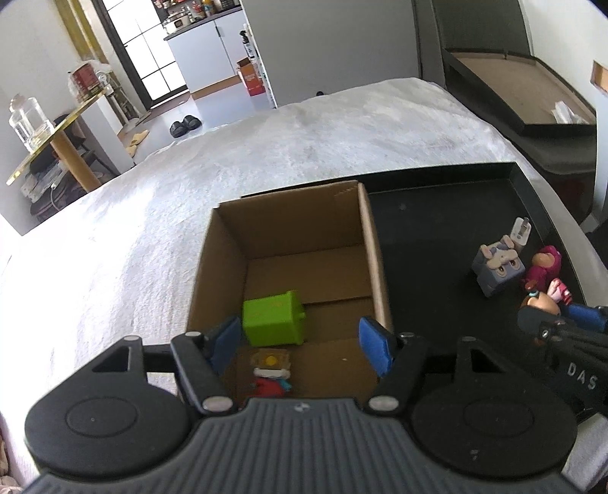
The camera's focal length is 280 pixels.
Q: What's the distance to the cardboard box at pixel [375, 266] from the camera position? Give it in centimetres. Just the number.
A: 19.5
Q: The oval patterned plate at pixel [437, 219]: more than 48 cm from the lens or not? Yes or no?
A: Not in the image
